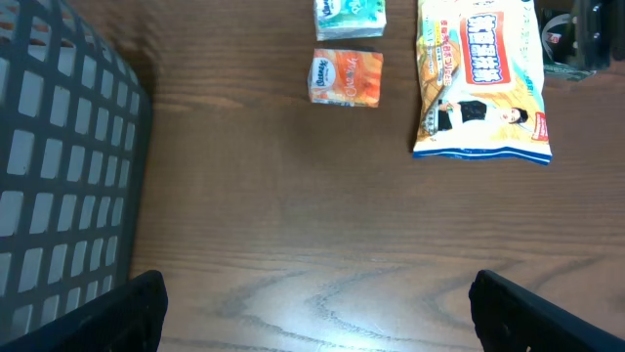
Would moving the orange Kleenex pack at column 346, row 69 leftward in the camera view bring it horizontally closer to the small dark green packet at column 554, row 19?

No

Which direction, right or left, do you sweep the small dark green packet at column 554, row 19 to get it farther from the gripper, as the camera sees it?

Right

